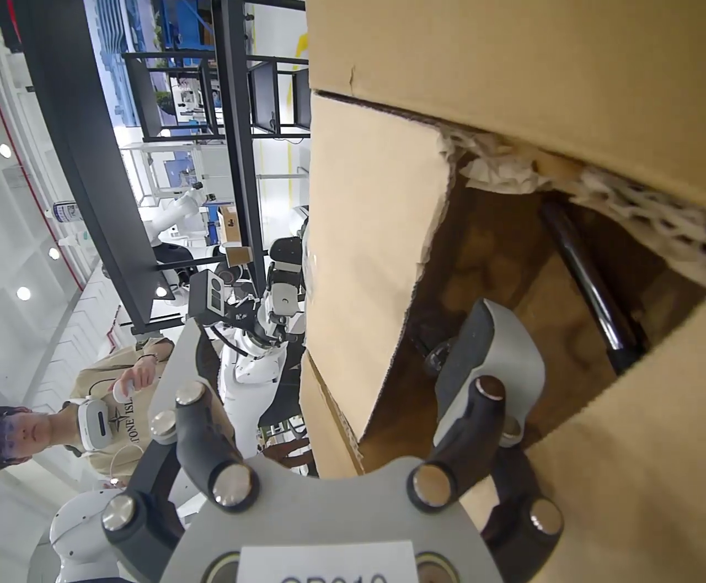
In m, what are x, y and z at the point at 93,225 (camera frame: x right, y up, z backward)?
(-0.479, 0.118, -0.491)

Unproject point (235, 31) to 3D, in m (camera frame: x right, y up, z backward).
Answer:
(-0.192, 0.456, -0.444)

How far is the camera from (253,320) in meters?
0.387

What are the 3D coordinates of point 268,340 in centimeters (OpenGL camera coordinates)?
(-11.2, -8.0, -39.6)

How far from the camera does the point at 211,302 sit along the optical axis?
325 millimetres

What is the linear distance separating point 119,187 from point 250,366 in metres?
0.574

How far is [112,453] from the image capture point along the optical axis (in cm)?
76.5

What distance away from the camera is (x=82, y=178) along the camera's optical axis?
1.499 feet

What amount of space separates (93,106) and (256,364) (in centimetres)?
65.5

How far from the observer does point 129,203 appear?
2.236ft

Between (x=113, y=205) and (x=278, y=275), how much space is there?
509 millimetres

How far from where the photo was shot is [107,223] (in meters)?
0.537

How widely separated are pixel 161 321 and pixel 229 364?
1.236 ft

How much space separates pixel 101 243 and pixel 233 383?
0.390 m

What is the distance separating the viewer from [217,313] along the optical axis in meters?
0.329

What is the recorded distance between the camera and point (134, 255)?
66.5 centimetres

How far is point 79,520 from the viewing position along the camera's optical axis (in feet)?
1.233
